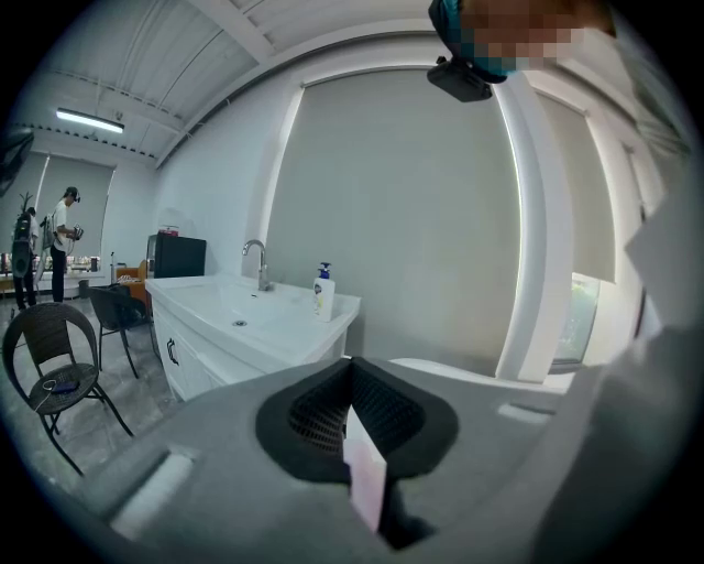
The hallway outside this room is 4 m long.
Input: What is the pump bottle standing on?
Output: A white sink
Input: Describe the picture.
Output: A fisheye view past a gripper holding a thin pale piece shows a white sink with a faucet and pump bottle, chairs, covered windows and people in the background.
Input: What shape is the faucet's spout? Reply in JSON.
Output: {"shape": "curved"}
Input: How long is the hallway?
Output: The hallway is 4 m long.
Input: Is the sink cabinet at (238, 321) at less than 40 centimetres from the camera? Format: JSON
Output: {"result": false}
